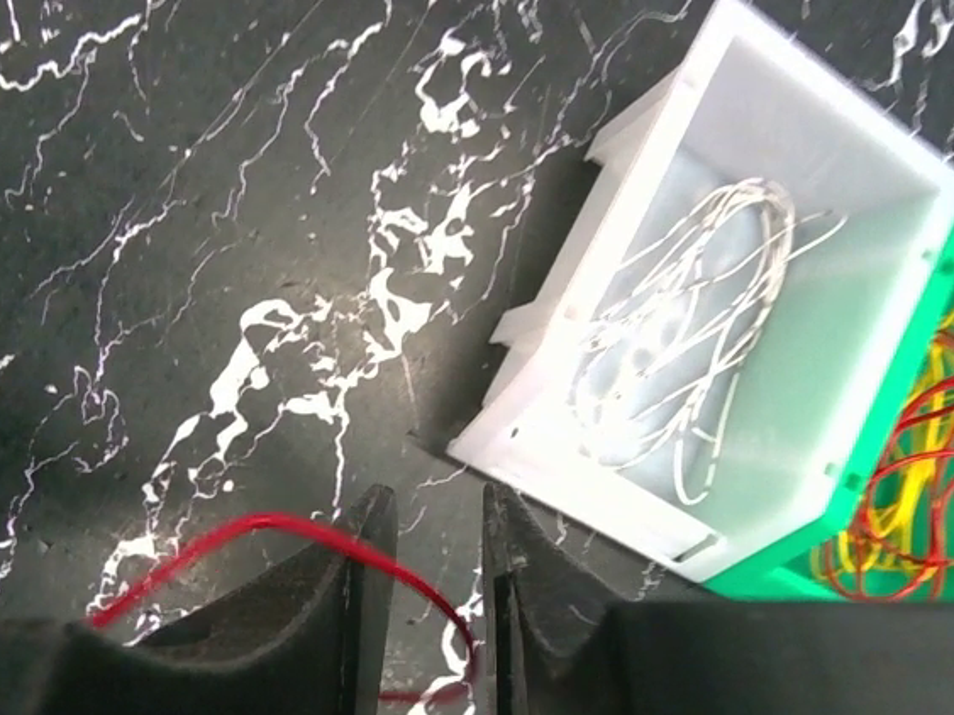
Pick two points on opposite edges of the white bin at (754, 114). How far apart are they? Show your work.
Actual size ≈ 18.4 cm
Opposite edges: (610, 535), (843, 84)
Size in pixels = √((843 - 610)² + (535 - 84)²) = 508 px
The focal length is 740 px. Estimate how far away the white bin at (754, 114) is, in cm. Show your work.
Distance from the camera = focal length × actual size / size in pixels = 740 × 18.4 / 508 = 26.8 cm
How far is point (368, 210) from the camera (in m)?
0.294
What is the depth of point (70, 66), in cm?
26.5
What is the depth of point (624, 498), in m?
0.280
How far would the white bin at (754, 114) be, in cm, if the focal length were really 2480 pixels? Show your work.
Distance from the camera = focal length × actual size / size in pixels = 2480 × 18.4 / 508 = 89.8 cm
